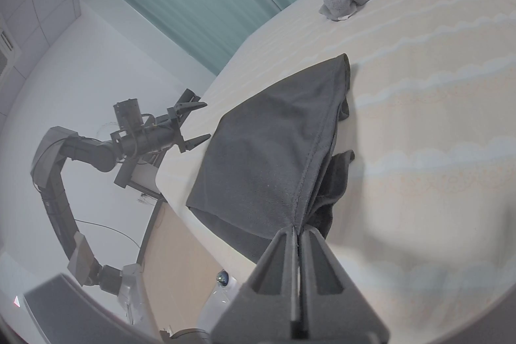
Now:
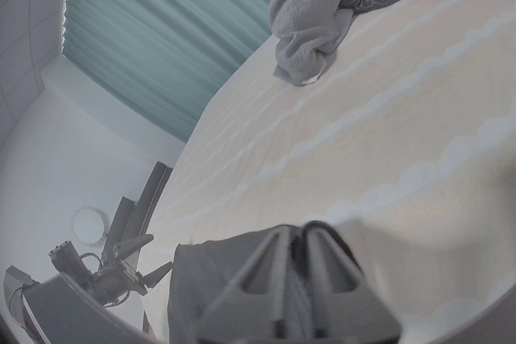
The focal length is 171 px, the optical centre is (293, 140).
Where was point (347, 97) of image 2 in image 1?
[361, 25]
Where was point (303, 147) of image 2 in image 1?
[330, 47]
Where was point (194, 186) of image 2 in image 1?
[237, 87]
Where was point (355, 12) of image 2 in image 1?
out of view
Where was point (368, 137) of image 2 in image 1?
[364, 40]
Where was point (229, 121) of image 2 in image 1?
[274, 45]
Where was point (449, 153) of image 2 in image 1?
[397, 42]
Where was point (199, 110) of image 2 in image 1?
[235, 47]
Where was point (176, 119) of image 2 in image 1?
[211, 52]
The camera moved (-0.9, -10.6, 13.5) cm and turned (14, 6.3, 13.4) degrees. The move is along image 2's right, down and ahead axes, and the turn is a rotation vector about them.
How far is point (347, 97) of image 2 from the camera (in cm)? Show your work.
Match in image 1: (361, 25)
Lens distortion: too large to triangulate
Depth ≈ 16.8 cm
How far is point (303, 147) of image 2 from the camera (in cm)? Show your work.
Match in image 1: (330, 47)
Lens distortion: too large to triangulate
Depth ≈ 17.5 cm
